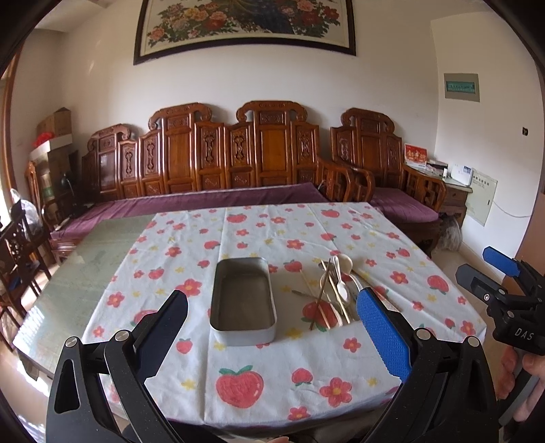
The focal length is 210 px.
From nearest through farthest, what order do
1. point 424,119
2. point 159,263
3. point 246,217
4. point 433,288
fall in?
point 433,288 < point 159,263 < point 246,217 < point 424,119

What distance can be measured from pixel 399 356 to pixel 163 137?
1.727 m

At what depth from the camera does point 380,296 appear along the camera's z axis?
1.471 ft

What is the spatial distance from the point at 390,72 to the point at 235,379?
88.25 inches

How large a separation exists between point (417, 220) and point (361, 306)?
1.306m

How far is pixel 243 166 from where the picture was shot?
4.808 ft

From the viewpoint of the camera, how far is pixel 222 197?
4.382 ft

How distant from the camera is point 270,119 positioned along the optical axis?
1.382 m

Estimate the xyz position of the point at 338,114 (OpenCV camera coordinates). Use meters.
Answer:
(0.532, -0.944, 1.433)

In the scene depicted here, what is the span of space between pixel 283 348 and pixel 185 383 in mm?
195

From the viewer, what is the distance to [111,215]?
1.128 metres

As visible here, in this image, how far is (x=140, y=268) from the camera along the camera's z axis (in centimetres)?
53.4

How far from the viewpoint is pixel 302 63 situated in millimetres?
1218

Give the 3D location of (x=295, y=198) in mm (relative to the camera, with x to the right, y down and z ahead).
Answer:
(144, -204, 1277)

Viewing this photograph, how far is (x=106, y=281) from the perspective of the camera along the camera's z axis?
470mm

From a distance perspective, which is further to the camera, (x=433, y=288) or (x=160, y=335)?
(x=433, y=288)

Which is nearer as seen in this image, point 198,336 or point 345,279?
point 198,336
